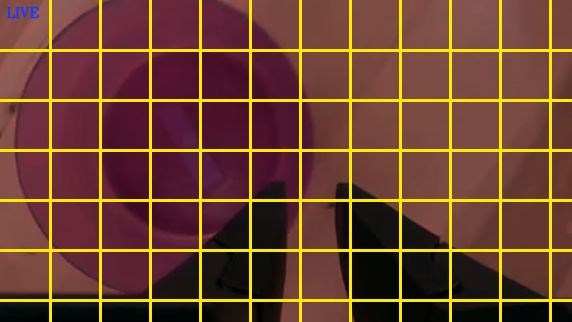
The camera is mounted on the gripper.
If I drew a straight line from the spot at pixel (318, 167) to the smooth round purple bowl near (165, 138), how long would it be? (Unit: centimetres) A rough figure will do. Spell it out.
eight centimetres
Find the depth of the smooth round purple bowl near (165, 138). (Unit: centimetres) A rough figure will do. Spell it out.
twenty-two centimetres
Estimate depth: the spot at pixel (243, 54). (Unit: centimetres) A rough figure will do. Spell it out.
twenty-one centimetres
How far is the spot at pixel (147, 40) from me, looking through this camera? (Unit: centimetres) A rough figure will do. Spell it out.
twenty-one centimetres
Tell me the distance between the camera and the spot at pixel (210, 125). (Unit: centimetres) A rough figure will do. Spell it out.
twenty-two centimetres
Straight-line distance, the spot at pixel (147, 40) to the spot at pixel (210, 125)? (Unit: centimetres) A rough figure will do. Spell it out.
five centimetres
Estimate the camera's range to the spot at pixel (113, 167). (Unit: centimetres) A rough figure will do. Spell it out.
twenty-two centimetres
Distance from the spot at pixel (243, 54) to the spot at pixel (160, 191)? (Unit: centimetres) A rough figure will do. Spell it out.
eight centimetres
